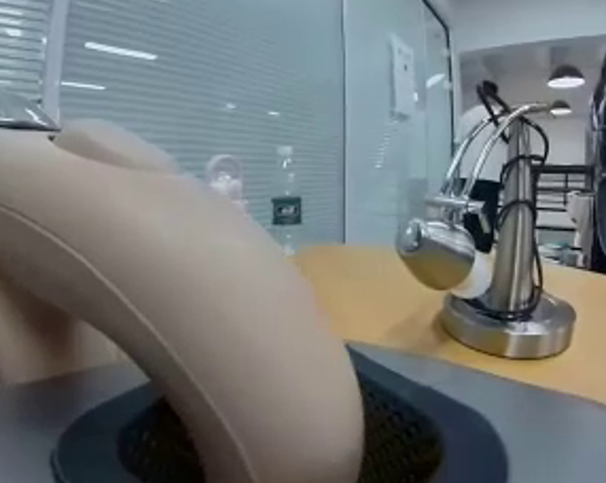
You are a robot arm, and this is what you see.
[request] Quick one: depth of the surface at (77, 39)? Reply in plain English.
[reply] The distance from the camera to the surface at (77, 39) is 50.1cm.
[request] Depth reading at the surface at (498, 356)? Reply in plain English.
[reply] The surface at (498, 356) lies at roughly 28.7cm from the camera.
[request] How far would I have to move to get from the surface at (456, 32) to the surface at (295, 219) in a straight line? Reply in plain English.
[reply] As the crow flies, the surface at (456, 32) to the surface at (295, 219) is 317.4cm.
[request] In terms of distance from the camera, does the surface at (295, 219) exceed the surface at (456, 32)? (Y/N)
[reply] N.
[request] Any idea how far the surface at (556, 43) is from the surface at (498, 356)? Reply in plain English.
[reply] A string stretched from the surface at (556, 43) to the surface at (498, 356) would measure 338.4cm.
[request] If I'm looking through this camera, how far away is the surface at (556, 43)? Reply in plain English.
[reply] From the lens, the surface at (556, 43) is about 214.7cm away.
